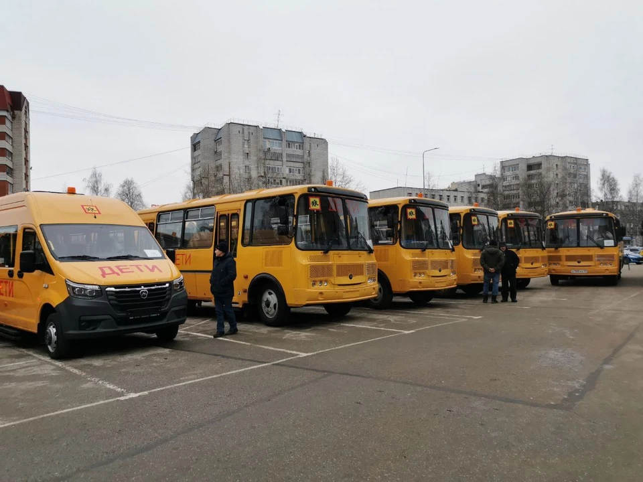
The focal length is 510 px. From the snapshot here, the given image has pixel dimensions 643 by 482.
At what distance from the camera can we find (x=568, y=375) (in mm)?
6125

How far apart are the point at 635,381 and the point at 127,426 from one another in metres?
5.58

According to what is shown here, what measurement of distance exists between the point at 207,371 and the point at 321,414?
94.9 inches

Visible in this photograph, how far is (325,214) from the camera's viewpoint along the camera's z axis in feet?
34.6

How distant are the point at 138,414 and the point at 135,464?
1.23 m

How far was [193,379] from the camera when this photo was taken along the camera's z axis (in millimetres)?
6246

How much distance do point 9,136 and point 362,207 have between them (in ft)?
225

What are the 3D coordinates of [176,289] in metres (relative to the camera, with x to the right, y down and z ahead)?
(-2.42, 0.81, 8.45)

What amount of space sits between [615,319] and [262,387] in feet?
28.8

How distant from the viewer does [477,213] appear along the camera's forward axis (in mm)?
16609

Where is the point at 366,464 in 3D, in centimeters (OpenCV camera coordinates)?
(33, 164, 371)

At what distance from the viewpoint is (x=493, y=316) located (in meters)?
11.7

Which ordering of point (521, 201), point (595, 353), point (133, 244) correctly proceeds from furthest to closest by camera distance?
point (521, 201)
point (133, 244)
point (595, 353)

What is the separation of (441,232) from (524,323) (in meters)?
4.06

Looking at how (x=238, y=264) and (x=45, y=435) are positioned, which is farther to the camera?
(x=238, y=264)

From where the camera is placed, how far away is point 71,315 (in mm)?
7359

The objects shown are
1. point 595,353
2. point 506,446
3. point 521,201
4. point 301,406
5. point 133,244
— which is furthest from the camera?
point 521,201

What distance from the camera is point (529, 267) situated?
1838 centimetres

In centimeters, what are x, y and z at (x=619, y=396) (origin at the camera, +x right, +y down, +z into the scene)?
(312, 163, 529)

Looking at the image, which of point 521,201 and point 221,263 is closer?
point 221,263

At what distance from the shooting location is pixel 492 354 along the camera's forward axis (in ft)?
24.3

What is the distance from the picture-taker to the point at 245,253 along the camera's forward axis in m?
11.2

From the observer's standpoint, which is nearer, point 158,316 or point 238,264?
point 158,316
